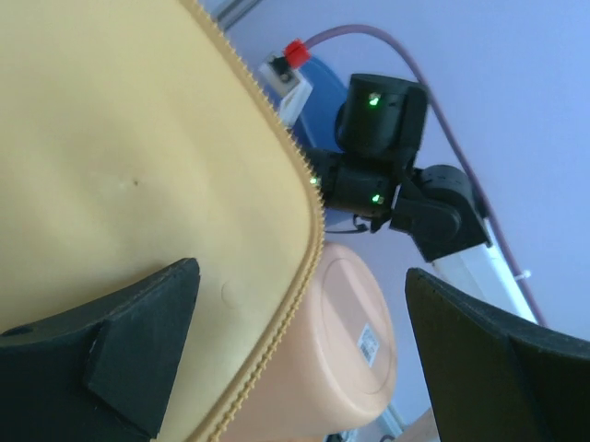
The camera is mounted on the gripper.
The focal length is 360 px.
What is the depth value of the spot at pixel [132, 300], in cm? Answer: The depth is 9.6 cm.
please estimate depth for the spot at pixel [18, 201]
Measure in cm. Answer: It's roughly 11.8 cm from the lens.
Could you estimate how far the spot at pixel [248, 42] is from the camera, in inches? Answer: About 25.1 in from the camera.
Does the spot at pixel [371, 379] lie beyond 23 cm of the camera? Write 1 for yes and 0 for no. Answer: 1
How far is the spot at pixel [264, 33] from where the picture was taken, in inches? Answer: Roughly 24.5 in from the viewpoint.
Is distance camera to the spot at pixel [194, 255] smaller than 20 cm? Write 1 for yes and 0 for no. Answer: 1
